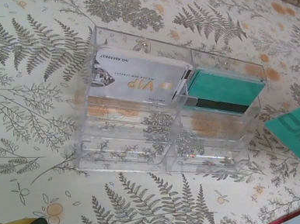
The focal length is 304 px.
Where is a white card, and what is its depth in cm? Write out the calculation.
Position in the image: (136, 78)
Opposite edges: (93, 70), (183, 87)
Size in pixels = √((183 - 93)² + (87 - 70)²) = 92 px
Actual size ≈ 9.2 cm
Distance = focal length × actual size / size in pixels = 304 × 9.2 / 92 = 30.4 cm
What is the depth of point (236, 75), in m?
0.330
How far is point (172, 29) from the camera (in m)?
0.482
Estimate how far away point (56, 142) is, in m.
0.305
